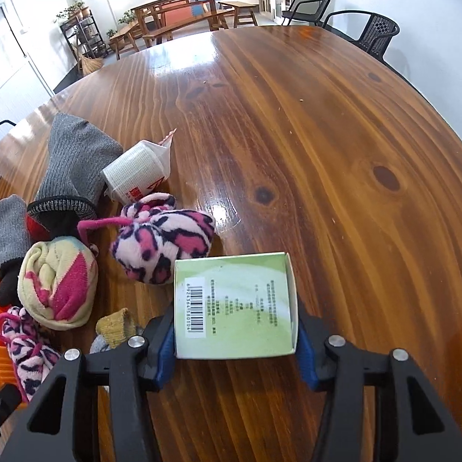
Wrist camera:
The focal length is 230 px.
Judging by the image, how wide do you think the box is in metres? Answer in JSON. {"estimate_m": 0.051}
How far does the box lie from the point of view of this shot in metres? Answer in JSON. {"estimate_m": 0.090}
